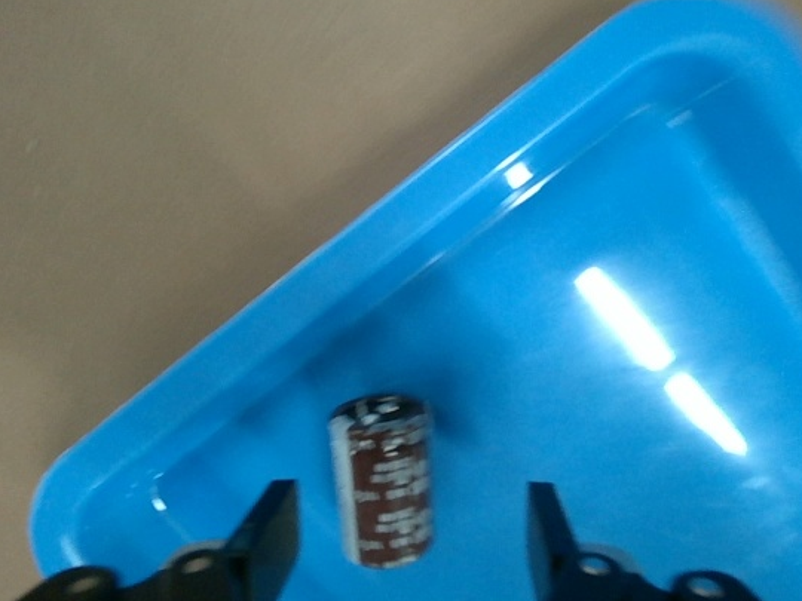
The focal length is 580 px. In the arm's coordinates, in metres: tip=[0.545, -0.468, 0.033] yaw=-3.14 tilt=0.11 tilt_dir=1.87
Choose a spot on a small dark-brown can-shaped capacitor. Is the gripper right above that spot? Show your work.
Small dark-brown can-shaped capacitor: pixel (377, 431)
Going straight down, the gripper lands at: (412, 506)
Gap right in the picture ≈ -0.010 m
Gap up in the picture ≈ 0.024 m
Picture right, in the arm's axes = (cos(yaw), sin(yaw)) = (cos(-3.14), sin(-3.14)) = (-1.000, -0.002)
Picture up, in the arm's axes = (-sin(yaw), cos(yaw)) = (0.002, -1.000)
Move = gap right × picture right + gap up × picture up = -0.010 × (-1.000, -0.002) + 0.024 × (0.002, -1.000) = (0.010, -0.024) m
New position = tip + move = (0.545, -0.468) + (0.010, -0.024) = (0.555, -0.492) m
Length of the move = √(0.010² + (-0.024)²) = 0.026 m
Lined up (within 0.02 m)? 0.026 ≥ 0.02, so no
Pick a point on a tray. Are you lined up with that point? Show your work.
Tray: pixel (642, 290)
Going straight down, the gripper lands at: (412, 506)
Gap right in the picture ≈ 0.075 m
Gap up in the picture ≈ 0.062 m
Picture right, in the arm's axes = (cos(yaw), sin(yaw)) = (cos(-3.14), sin(-3.14)) = (-1.000, -0.002)
Picture up, in the arm's axes = (-sin(yaw), cos(yaw)) = (0.002, -1.000)
Move = gap right × picture right + gap up × picture up = 0.075 × (-1.000, -0.002) + 0.062 × (0.002, -1.000) = (-0.075, -0.062) m
New position = tip + move = (0.545, -0.468) + (-0.075, -0.062) = (0.470, -0.530) m
Length of the move = √((-0.075)² + (-0.062)²) = 0.097 m
Lined up (within 0.02 m)? 0.097 ≥ 0.02, so no
